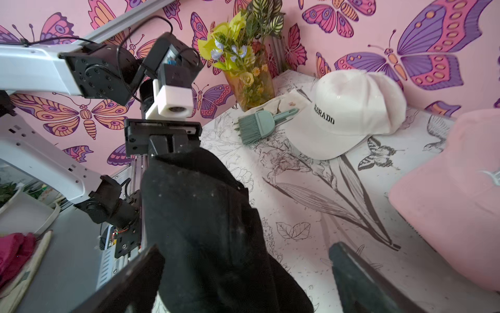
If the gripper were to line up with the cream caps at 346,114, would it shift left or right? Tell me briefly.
The cream caps at 346,114? right.

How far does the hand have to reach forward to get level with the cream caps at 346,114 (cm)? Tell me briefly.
30.1 centimetres along the approach axis.

